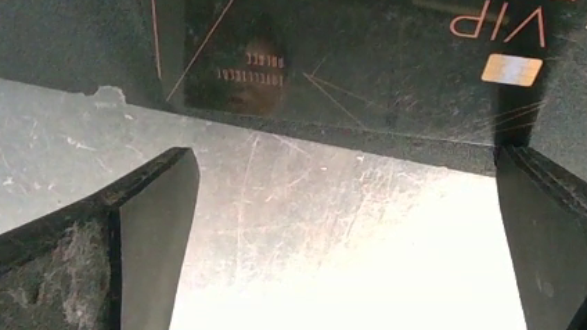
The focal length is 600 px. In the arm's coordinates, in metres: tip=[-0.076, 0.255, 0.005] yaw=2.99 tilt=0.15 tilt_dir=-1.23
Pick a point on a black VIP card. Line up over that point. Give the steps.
Black VIP card: pixel (330, 32)
Spot straight below the gripper: (350, 150)
Gap right in the picture ≈ -0.002 m
Gap up in the picture ≈ 0.040 m
Picture right, in the arm's axes = (cos(yaw), sin(yaw)) = (cos(2.99), sin(2.99)) = (-0.989, 0.151)
Picture up, in the arm's axes = (-sin(yaw), cos(yaw)) = (-0.151, -0.989)
Move = gap right × picture right + gap up × picture up = -0.002 × (-0.989, 0.151) + 0.040 × (-0.151, -0.989) = (-0.004, -0.040) m
Target = tip + move = (-0.076, 0.255) + (-0.004, -0.040) = (-0.080, 0.215) m
Distance to move = √((-0.004)² + (-0.040)²) = 0.040 m
Lined up already (within 0.02 m)? 0.040 ≥ 0.02, so no
